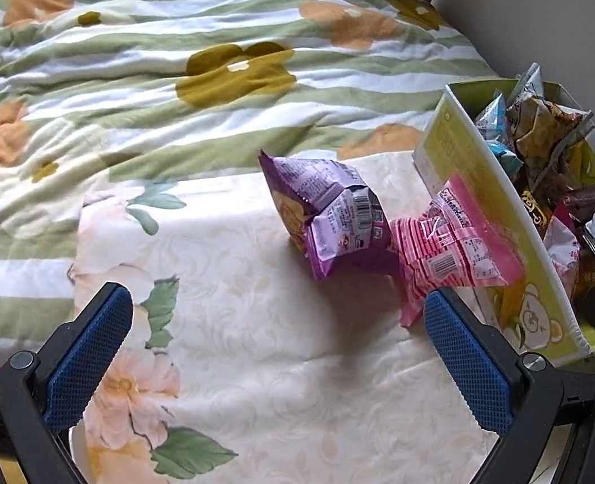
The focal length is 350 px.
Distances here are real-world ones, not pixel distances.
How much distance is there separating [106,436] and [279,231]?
0.823 ft

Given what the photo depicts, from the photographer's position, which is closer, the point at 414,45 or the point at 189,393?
the point at 189,393

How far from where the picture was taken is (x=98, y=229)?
30.4 cm

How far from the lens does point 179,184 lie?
0.353m

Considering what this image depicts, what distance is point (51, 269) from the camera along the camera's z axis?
0.457 m

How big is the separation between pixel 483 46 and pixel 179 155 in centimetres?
112.9

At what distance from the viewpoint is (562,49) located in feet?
2.227

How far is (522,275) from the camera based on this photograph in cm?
25.8

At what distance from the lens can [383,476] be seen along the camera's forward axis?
0.247m

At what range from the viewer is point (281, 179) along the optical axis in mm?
287

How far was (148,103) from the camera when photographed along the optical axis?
60.9 cm

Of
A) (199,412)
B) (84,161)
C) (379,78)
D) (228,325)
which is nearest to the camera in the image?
(199,412)

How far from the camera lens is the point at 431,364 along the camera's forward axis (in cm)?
30.1

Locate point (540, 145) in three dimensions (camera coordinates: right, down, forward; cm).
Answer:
(26.1, -9.0, 29.4)

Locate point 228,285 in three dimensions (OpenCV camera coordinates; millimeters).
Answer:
(-61, 39, 307)

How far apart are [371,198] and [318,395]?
172 mm

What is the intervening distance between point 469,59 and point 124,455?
1.160 meters

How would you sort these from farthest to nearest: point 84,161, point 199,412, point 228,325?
1. point 84,161
2. point 228,325
3. point 199,412

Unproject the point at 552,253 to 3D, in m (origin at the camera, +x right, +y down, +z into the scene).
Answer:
(0.259, 0.023, 0.285)

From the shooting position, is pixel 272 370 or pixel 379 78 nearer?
pixel 272 370

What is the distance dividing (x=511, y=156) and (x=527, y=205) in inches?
3.03

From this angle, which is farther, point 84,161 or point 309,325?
point 84,161

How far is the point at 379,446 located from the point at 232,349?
0.155 meters
